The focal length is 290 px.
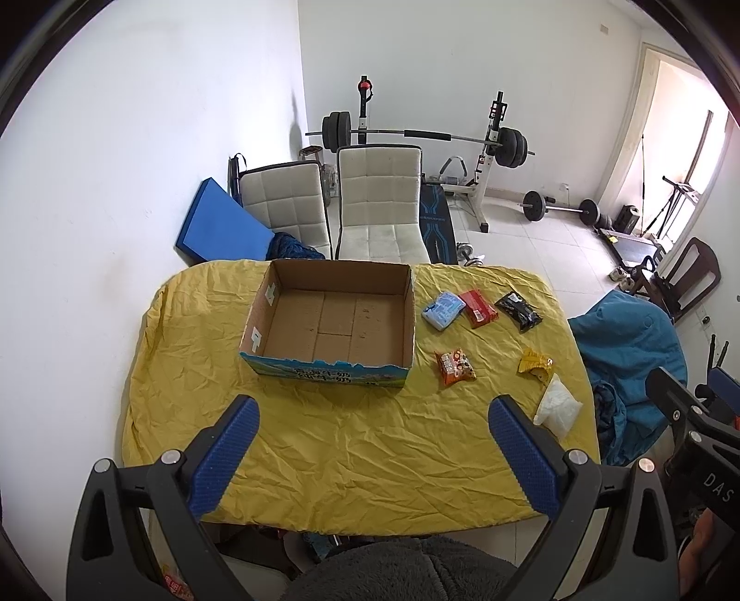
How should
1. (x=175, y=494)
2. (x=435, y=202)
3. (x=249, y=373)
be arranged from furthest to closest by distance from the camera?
(x=435, y=202) > (x=249, y=373) > (x=175, y=494)

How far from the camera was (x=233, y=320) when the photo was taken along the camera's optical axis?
2.083 ft

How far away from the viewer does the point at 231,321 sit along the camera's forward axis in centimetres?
63.1

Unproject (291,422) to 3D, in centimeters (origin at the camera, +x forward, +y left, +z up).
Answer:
(49.9, 15.9, -21.5)

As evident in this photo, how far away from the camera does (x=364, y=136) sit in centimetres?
171.4

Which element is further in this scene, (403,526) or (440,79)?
(440,79)

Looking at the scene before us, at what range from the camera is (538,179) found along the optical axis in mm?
2038

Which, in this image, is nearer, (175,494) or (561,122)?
(175,494)

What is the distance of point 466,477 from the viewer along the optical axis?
1.426 feet

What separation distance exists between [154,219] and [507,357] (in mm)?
1007

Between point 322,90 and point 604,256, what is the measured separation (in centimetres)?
273.8

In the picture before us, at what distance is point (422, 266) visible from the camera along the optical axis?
2.434 feet

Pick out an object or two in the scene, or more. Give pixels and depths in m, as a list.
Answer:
- blue mat (222, 224): 0.873 m
- barbell rack (483, 171): 1.887 m
- empty cardboard box (331, 321): 0.628 m
- yellow tablecloth (324, 444): 0.477 m

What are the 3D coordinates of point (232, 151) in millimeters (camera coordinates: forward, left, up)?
(963, 610, 686)

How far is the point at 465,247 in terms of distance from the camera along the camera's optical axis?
5.647 feet

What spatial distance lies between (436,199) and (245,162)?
4.331 feet

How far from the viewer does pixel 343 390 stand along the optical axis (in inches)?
21.33

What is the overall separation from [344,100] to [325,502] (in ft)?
7.58
